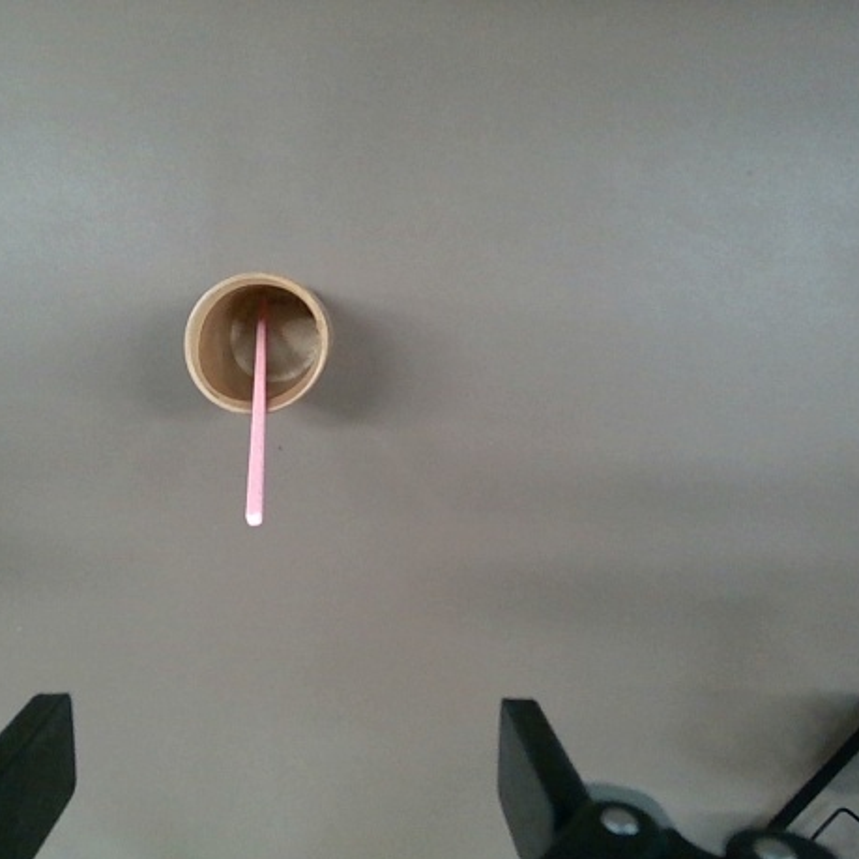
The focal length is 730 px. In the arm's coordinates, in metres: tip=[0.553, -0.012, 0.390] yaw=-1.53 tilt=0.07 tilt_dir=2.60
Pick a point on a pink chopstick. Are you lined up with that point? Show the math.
Pink chopstick: at (255, 485)
Going straight down, the gripper lands at: (340, 442)
Gap right in the image ≈ -0.036 m
Gap up in the image ≈ 0.011 m, ignoring height (the point only appears below the landing spot because of the viewpoint)
Image right, in the arm's axes = (cos(yaw), sin(yaw)) = (cos(-1.53), sin(-1.53)) = (0.041, -0.999)
Image up, in the arm's axes = (-sin(yaw), cos(yaw)) = (0.999, 0.041)
Move = gap right × image right + gap up × image up = -0.036 × (0.041, -0.999) + 0.011 × (0.999, 0.041) = (0.010, 0.036) m
New position = tip + move = (0.553, -0.012) + (0.010, 0.036) = (0.563, 0.024) m
Length of the move = √(0.010² + 0.036²) = 0.037 m
Lined up (within 0.02 m)? 0.037 ≥ 0.02, so no
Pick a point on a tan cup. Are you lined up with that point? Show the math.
Tan cup: at (218, 378)
Going straight down, the gripper lands at: (340, 442)
Gap right in the image ≈ -0.073 m
Gap up in the image ≈ 0.056 m
Image right, in the arm's axes = (cos(yaw), sin(yaw)) = (cos(-1.53), sin(-1.53)) = (0.041, -0.999)
Image up, in the arm's axes = (-sin(yaw), cos(yaw)) = (0.999, 0.041)
Move = gap right × image right + gap up × image up = -0.073 × (0.041, -0.999) + 0.056 × (0.999, 0.041) = (0.053, 0.075) m
New position = tip + move = (0.553, -0.012) + (0.053, 0.075) = (0.606, 0.063) m
Length of the move = √(0.053² + 0.075²) = 0.092 m
Lined up (within 0.02 m)? 0.092 ≥ 0.02, so no
